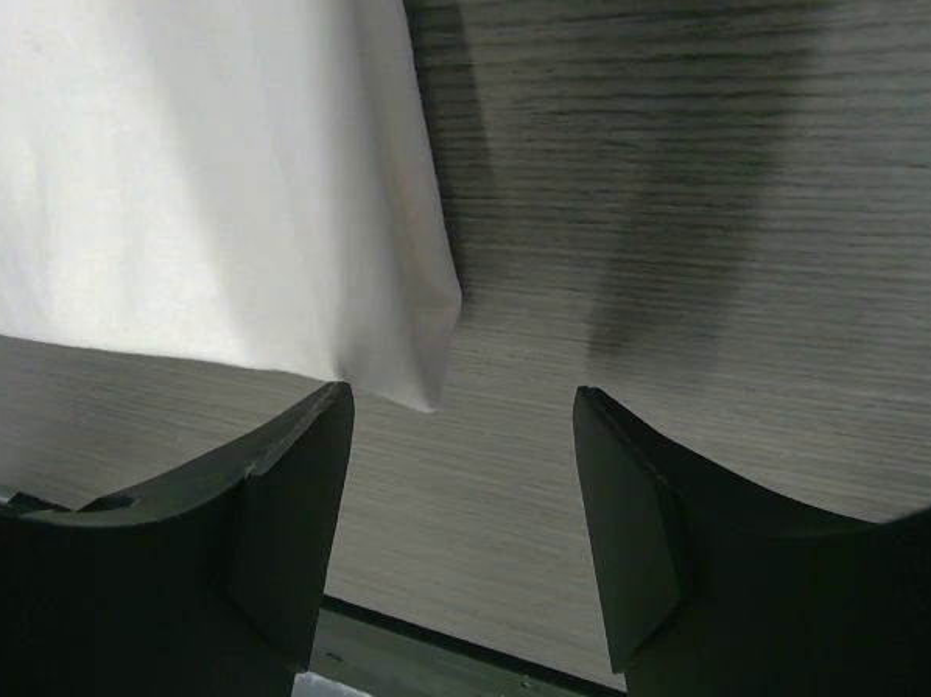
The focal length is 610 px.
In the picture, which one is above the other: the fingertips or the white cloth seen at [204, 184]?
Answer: The white cloth seen at [204, 184].
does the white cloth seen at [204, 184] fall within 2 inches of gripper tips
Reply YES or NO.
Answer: NO.
